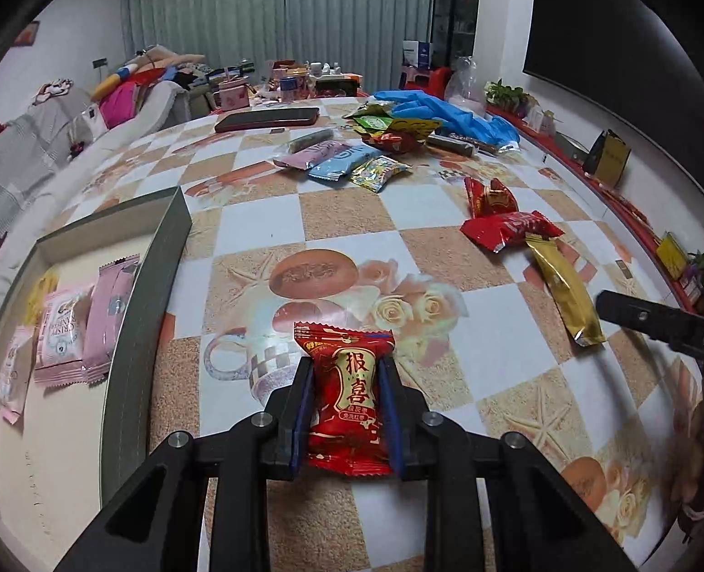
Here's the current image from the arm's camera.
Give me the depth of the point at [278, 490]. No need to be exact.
Approximately 89 mm.
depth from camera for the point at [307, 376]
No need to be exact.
Approximately 101 mm.
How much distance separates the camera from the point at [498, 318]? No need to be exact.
Approximately 148 mm.
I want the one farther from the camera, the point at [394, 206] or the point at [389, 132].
The point at [389, 132].
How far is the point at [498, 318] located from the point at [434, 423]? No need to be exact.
Approximately 99 mm.
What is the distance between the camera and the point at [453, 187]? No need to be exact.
Approximately 242 mm.
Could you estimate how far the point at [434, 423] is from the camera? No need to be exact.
Approximately 73 mm.
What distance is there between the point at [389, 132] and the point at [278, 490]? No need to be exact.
Approximately 313 mm.
